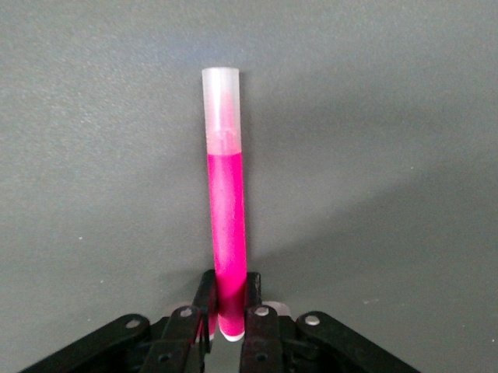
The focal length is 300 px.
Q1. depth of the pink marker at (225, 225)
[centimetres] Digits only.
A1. 13.6

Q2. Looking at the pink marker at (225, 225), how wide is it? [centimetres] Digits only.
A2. 1.6

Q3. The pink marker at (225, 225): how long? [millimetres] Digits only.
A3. 129

